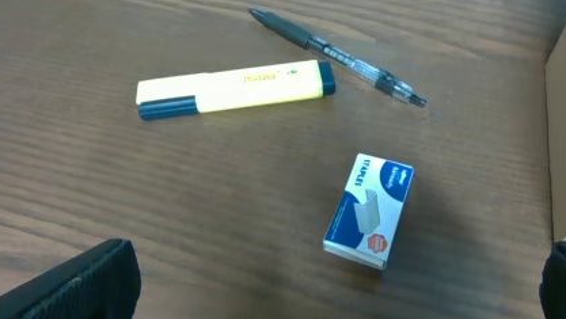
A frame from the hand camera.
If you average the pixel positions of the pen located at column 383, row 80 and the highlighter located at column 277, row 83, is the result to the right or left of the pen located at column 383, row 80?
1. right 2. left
2
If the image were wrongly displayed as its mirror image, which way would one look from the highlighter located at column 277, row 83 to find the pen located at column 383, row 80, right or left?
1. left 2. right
1
